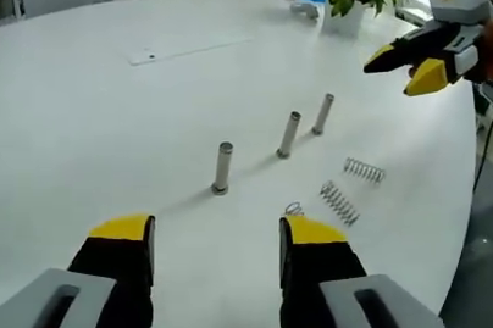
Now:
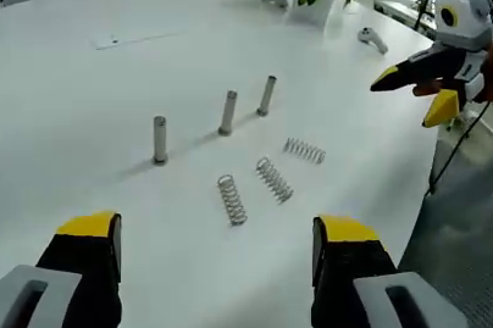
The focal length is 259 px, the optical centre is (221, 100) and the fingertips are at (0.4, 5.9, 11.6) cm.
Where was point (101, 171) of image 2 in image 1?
[153, 202]
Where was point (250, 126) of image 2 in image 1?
[307, 146]
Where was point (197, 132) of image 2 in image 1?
[253, 155]
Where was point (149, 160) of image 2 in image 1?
[208, 188]
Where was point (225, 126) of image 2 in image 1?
[284, 148]
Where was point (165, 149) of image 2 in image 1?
[227, 176]
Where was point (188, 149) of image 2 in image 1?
[247, 174]
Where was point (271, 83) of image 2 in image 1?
[328, 101]
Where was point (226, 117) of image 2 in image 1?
[286, 139]
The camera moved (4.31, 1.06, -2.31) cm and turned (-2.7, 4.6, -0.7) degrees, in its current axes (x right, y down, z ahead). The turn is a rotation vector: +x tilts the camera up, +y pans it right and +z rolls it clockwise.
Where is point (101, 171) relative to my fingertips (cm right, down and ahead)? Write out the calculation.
In image 1: (153, 202)
Lens distortion: too large to triangulate
Depth by eye: about 24.3 cm
Right of the camera: about -12.5 cm
Down from the camera: about 7.5 cm
From the fingertips = (right, down, depth) - fingertips = (-12.5, 7.5, 24.3) - (0.4, 5.9, 11.6) = (-12.9, 1.6, 12.7) cm
Between the fingers? no
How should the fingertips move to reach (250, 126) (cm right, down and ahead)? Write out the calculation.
In image 1: (307, 146)
Lens distortion: too large to triangulate
Depth by eye: about 34.2 cm
Right of the camera = (x - centre x) * depth / focal length = (250 - 221) * 34.2 / 259 = 3.8 cm
Down from the camera = (y - centre y) * depth / focal length = (126 - 100) * 34.2 / 259 = 3.4 cm
From the fingertips = (right, down, depth) - fingertips = (3.8, 3.4, 34.2) - (0.4, 5.9, 11.6) = (3.4, -2.5, 22.6) cm
Between the fingers? no
